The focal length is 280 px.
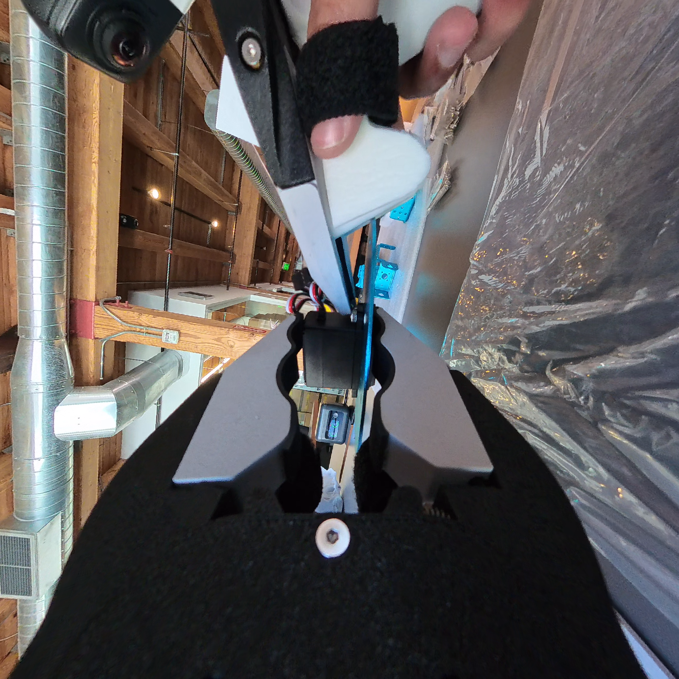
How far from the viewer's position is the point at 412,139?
0.342 ft

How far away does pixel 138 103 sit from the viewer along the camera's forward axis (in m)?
3.44

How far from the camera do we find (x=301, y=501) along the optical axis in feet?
0.30

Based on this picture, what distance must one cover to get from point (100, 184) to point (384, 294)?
9.955 ft

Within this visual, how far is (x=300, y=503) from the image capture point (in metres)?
0.09

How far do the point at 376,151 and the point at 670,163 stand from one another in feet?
0.31

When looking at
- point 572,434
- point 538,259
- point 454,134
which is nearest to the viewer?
point 572,434

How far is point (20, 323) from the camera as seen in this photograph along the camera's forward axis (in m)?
2.07

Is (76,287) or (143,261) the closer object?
(76,287)

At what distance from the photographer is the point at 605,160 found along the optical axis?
11.2cm

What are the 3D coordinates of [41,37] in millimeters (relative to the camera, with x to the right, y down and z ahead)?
(-1816, -1842, 1737)

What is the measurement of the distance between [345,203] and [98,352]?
3.32 meters

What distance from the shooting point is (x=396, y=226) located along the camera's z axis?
16.94 inches

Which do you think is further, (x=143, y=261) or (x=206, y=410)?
(x=143, y=261)

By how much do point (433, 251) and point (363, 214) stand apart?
0.18 metres

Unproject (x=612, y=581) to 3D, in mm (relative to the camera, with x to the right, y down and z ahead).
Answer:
(81, 72, 85)

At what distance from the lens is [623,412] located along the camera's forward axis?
0.09 meters

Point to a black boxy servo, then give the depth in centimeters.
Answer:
(330, 353), 14.8 centimeters
